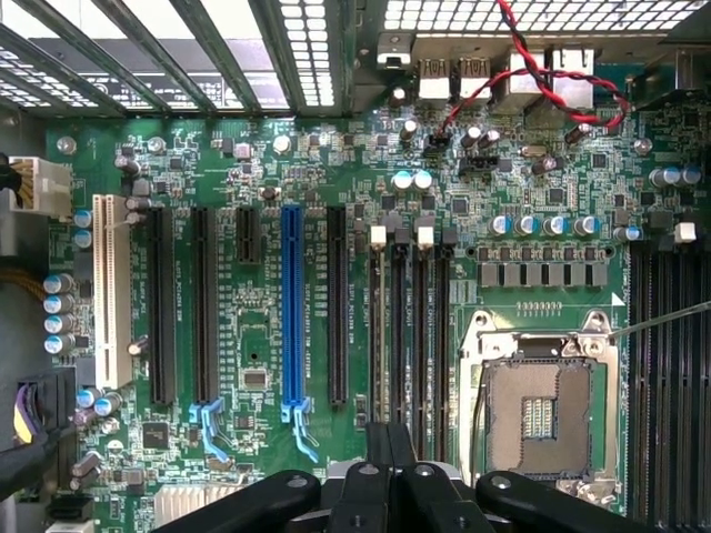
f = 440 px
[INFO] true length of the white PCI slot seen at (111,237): 8.5 cm.
